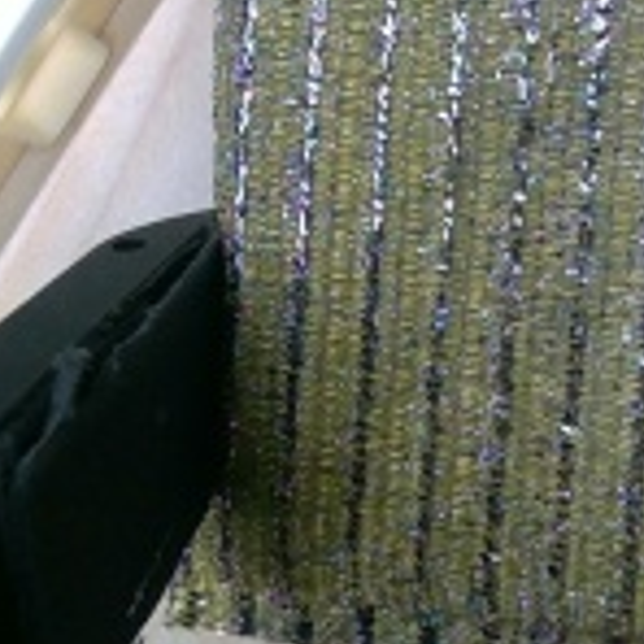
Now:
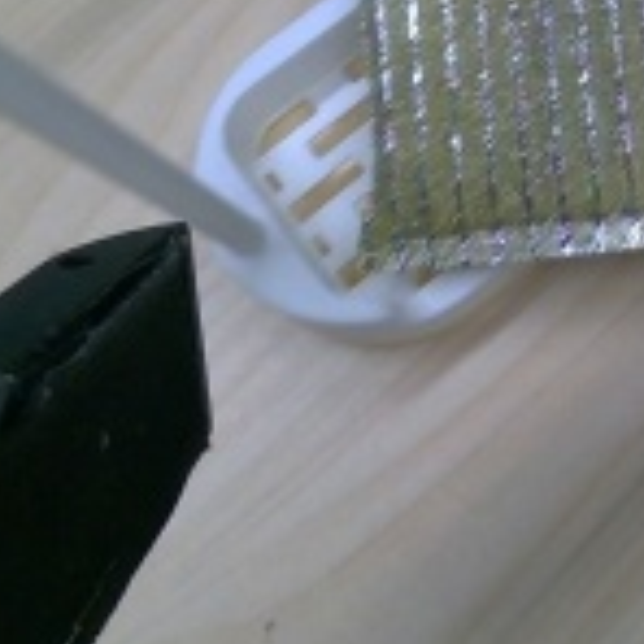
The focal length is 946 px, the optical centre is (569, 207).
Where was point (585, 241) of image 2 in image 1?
moved
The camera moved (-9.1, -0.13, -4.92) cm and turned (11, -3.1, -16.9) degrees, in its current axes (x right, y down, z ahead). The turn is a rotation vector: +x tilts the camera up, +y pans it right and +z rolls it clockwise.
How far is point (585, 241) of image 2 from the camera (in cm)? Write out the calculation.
In image 1: it moved, so can't triangulate
Depth by eye ≈ 17.5 cm
